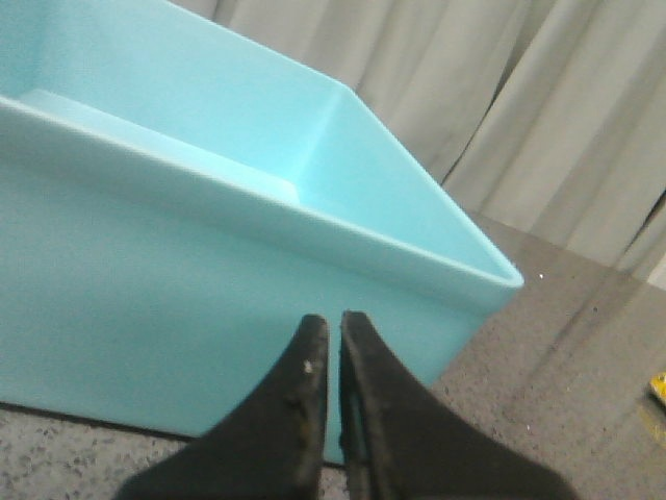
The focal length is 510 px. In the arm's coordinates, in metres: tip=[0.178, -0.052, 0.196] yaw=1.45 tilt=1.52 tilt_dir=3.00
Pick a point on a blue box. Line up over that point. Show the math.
Blue box: pixel (312, 197)
Spot straight below the gripper: below the picture
Gap right in the picture ≈ 0.014 m
Gap up in the picture ≈ 0.294 m
Picture right, in the arm's axes = (cos(yaw), sin(yaw)) = (cos(1.45), sin(1.45)) = (0.121, 0.993)
Picture up, in the arm's axes = (-sin(yaw), cos(yaw)) = (-0.993, 0.121)
Move = gap right × picture right + gap up × picture up = 0.014 × (0.121, 0.993) + 0.294 × (-0.993, 0.121) = (-0.290, 0.049) m
New position = tip + move = (0.178, -0.052) + (-0.290, 0.049) = (-0.112, -0.003) m
Distance to move = √((-0.290)² + 0.049²) = 0.294 m
Lined up before moving (within 0.02 m)? 0.294 ≥ 0.02, so no
